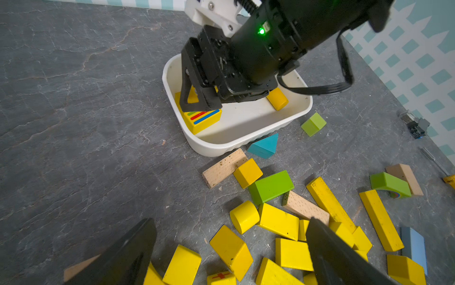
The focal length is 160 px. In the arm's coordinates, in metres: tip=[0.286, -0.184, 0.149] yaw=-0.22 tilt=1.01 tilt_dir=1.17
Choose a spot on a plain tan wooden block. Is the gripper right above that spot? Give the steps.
Plain tan wooden block: pixel (215, 174)
Spot straight below the gripper: (201, 232)
Offset right in the picture ≈ 0.013 m
Offset up in the picture ≈ 0.070 m
Picture right, in the arm's axes = (cos(yaw), sin(yaw)) = (cos(-0.22), sin(-0.22)) = (0.976, -0.218)
Picture up, in the arm's axes = (-sin(yaw), cos(yaw)) = (0.218, 0.976)
Move = offset right * picture right + offset up * picture up = 0.013 * (0.976, -0.218) + 0.070 * (0.218, 0.976) = (0.028, 0.065) m
Goal = tip + move = (0.286, -0.184) + (0.028, 0.065) = (0.314, -0.119) m
Length of the move = sqrt(0.028^2 + 0.065^2) = 0.071 m
Lined up (within 0.02 m)? 0.071 >= 0.02, so no
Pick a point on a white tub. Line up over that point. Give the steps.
White tub: pixel (250, 120)
Spot straight below the gripper: (201, 232)
Offset right in the picture ≈ 0.078 m
Offset up in the picture ≈ 0.178 m
Picture right, in the arm's axes = (cos(yaw), sin(yaw)) = (cos(-0.22), sin(-0.22)) = (0.976, -0.218)
Picture up, in the arm's axes = (-sin(yaw), cos(yaw)) = (0.218, 0.976)
Move = offset right * picture right + offset up * picture up = 0.078 * (0.976, -0.218) + 0.178 * (0.218, 0.976) = (0.115, 0.157) m
Goal = tip + move = (0.286, -0.184) + (0.115, 0.157) = (0.401, -0.027) m
Length of the move = sqrt(0.115^2 + 0.157^2) = 0.195 m
Lined up to begin with (within 0.02 m)? 0.195 >= 0.02, so no
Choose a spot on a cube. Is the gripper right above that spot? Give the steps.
Cube: pixel (313, 125)
Spot straight below the gripper: (201, 232)
Offset right in the picture ≈ 0.206 m
Offset up in the picture ≈ 0.176 m
Picture right, in the arm's axes = (cos(yaw), sin(yaw)) = (cos(-0.22), sin(-0.22)) = (0.976, -0.218)
Picture up, in the arm's axes = (-sin(yaw), cos(yaw)) = (0.218, 0.976)
Move = offset right * picture right + offset up * picture up = 0.206 * (0.976, -0.218) + 0.176 * (0.218, 0.976) = (0.239, 0.127) m
Goal = tip + move = (0.286, -0.184) + (0.239, 0.127) = (0.525, -0.057) m
Length of the move = sqrt(0.239^2 + 0.127^2) = 0.271 m
Lined up (within 0.02 m)? 0.271 >= 0.02, so no
